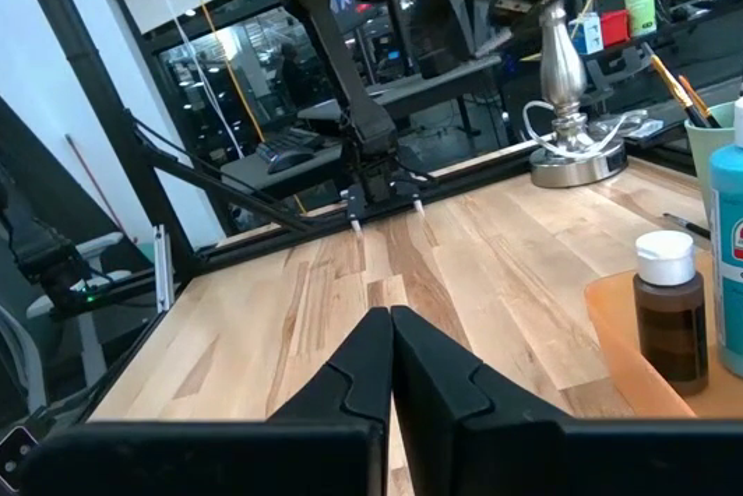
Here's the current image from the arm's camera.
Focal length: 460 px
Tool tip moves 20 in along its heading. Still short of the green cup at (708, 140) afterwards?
No
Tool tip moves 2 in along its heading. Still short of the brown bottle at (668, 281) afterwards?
Yes
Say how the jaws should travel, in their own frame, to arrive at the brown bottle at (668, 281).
Right: 16.2 cm, down: 5.0 cm, forward: 12.8 cm
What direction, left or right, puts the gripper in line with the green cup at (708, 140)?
Right
